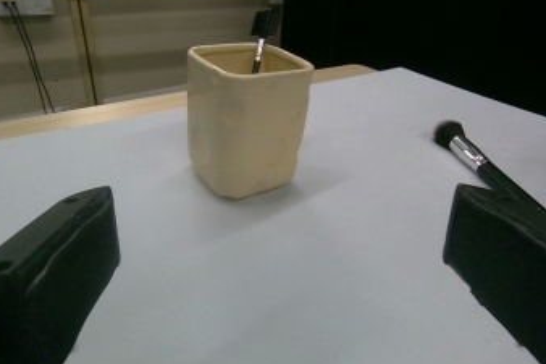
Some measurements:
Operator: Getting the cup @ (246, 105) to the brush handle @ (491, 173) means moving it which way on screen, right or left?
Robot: right
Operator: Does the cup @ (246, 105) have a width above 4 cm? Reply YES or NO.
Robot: YES.
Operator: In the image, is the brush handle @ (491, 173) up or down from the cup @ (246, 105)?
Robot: down
